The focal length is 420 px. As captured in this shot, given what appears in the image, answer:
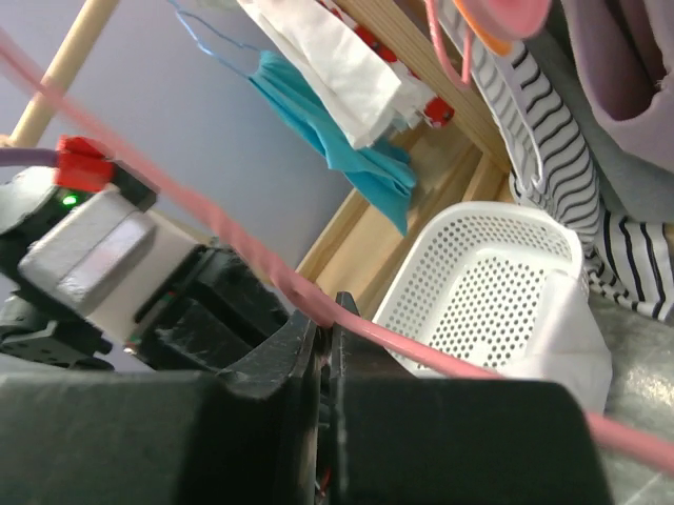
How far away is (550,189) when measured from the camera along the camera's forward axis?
34.1 centimetres

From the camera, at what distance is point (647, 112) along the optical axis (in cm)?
22.0

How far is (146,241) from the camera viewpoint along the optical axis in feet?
0.55

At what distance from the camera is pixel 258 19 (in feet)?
1.47

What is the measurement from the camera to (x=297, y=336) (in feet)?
0.33

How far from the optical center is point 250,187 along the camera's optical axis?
82.3 centimetres

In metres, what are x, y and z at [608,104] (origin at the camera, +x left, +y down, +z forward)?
(-0.146, -0.081, 0.227)

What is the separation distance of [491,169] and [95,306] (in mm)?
572

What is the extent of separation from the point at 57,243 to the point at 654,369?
485 millimetres

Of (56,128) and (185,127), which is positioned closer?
(56,128)

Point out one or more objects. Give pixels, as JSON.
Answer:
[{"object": "bar", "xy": [453, 365]}]

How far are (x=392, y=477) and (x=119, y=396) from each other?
0.073ft

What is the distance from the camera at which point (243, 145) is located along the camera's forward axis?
79.8 centimetres

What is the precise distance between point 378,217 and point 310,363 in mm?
768

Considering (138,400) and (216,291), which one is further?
(216,291)

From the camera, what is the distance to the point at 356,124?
1.494ft

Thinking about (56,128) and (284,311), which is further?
(56,128)

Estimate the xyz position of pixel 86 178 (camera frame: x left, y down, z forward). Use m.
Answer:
(0.100, -0.028, 0.159)
